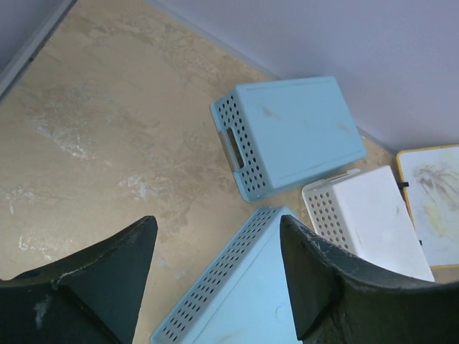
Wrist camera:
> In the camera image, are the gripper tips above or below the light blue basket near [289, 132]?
Below.
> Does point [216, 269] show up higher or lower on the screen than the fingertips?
Lower.
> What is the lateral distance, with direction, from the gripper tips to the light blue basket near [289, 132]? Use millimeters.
112mm to the right.
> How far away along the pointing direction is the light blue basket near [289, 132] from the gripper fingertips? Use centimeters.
31.2cm.
